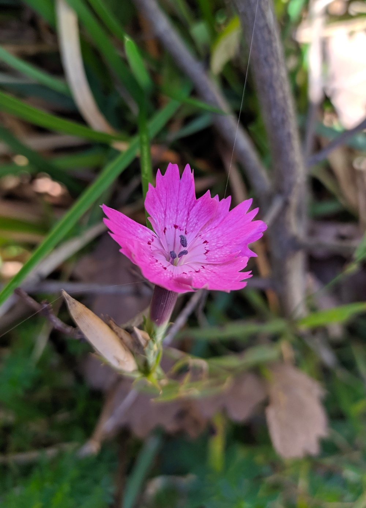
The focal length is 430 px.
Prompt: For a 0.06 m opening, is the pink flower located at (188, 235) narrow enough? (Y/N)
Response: Y.

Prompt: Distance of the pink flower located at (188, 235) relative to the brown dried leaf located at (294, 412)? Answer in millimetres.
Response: 94 mm

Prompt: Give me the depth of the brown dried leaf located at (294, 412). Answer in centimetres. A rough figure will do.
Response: Somewhere near 15 cm.

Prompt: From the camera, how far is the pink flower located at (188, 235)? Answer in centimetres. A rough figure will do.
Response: The depth is 8 cm.

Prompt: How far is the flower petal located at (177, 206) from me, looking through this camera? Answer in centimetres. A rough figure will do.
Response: Its depth is about 8 cm.

